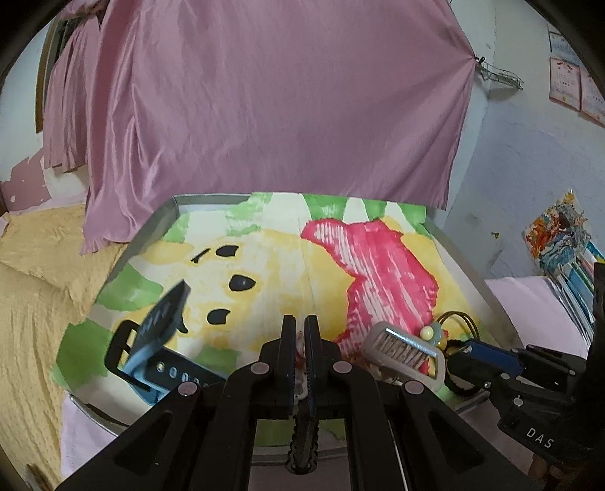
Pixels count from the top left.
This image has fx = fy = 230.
Operator: The point at column 261, row 86 further away than the point at column 281, row 252? Answer yes or no.
Robot: Yes.
Operator: Compare the point at column 139, row 237 with the point at column 256, row 127: which one is closer to the camera?
Robot: The point at column 139, row 237 is closer.
Operator: Work out how much farther the point at column 488, row 262 lies from the camera than the point at column 185, row 91 does.
Robot: 375 millimetres behind.
Operator: Let me know the depth of the point at column 421, row 127.
Robot: 745 millimetres from the camera.
